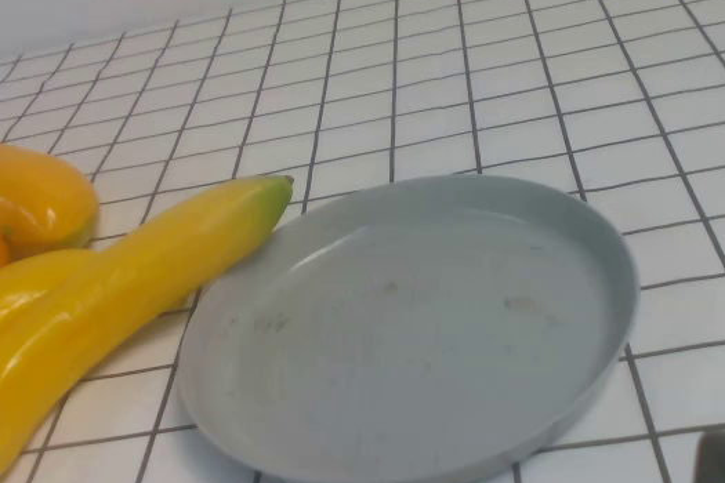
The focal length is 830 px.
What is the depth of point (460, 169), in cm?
43.9
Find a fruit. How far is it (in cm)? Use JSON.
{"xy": [203, 233], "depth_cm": 36.6}
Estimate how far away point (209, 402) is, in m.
0.324
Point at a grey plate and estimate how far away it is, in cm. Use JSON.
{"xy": [428, 326], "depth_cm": 34.3}
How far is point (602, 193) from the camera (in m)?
0.396
